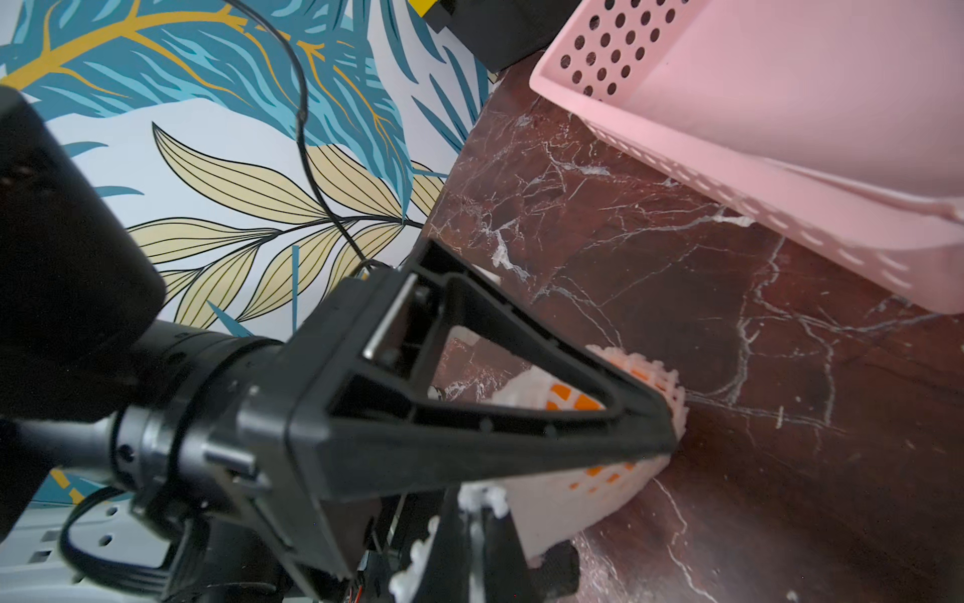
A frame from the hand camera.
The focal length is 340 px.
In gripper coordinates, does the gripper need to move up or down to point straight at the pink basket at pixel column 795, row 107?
up
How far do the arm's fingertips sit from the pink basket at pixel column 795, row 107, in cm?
25.0 centimetres
